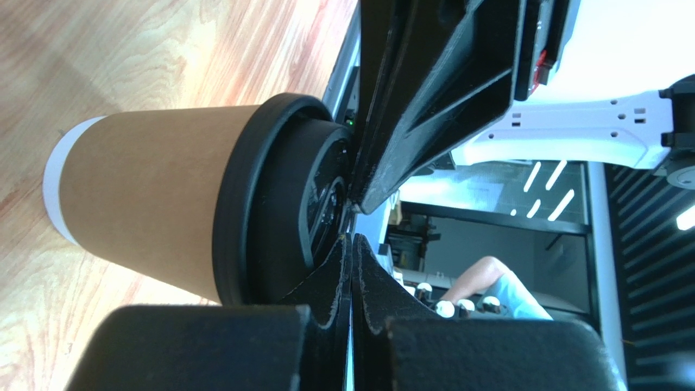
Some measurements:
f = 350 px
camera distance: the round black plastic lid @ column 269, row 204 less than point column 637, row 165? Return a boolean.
true

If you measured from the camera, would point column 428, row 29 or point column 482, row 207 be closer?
point column 428, row 29

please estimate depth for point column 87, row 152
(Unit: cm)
13 cm

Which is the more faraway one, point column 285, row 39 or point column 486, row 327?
point column 285, row 39

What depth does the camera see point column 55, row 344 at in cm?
14 cm

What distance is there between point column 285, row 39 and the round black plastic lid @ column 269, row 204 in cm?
24 cm

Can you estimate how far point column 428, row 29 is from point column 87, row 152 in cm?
13 cm

